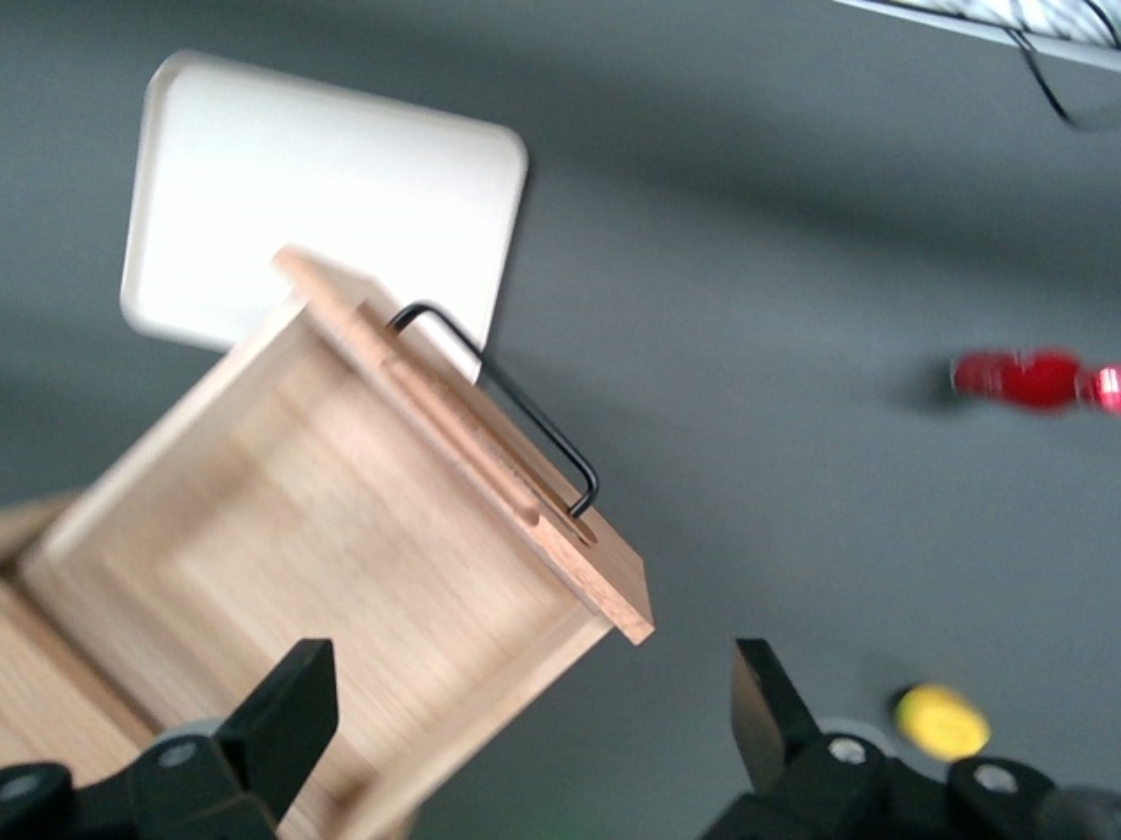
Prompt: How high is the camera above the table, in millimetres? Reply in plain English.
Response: The lens's height over the table is 676 mm.

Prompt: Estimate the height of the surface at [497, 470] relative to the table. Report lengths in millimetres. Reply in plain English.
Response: The surface at [497, 470] is 289 mm above the table.

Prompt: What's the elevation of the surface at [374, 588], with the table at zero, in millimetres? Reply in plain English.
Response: Measured up from the table, the surface at [374, 588] is at 212 mm.

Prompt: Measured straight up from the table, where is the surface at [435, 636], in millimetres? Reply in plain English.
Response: The surface at [435, 636] is 214 mm above the table.

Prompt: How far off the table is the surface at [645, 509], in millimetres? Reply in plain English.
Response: The surface at [645, 509] is 0 mm above the table.

